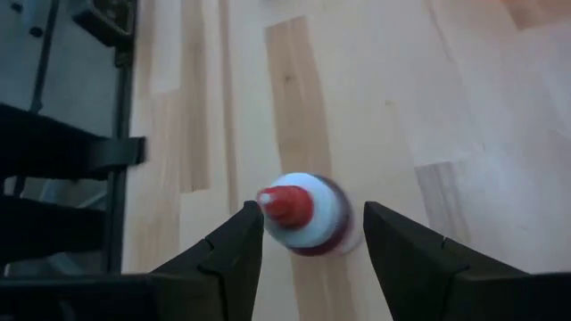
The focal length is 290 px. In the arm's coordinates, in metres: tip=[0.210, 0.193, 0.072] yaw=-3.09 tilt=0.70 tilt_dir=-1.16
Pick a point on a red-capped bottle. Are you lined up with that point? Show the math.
Red-capped bottle: pixel (302, 215)
Where the gripper would land if lowered vertically: (321, 215)
Offset right in the image ≈ -0.006 m
Offset up in the image ≈ -0.001 m
Image right, in the arm's axes = (cos(yaw), sin(yaw)) = (cos(-3.09), sin(-3.09)) = (-0.999, -0.052)
Image up, in the arm's axes = (-sin(yaw), cos(yaw)) = (0.052, -0.999)
Move = offset right × image right + offset up × image up = -0.006 × (-0.999, -0.052) + (-0.001) × (0.052, -0.999) = (0.006, 0.001) m
New position = tip + move = (0.210, 0.193) + (0.006, 0.001) = (0.216, 0.194) m
Length of the move = √(0.006² + 0.001²) = 0.006 m
Lined up (within 0.02 m)? 0.006 < 0.02, so yes
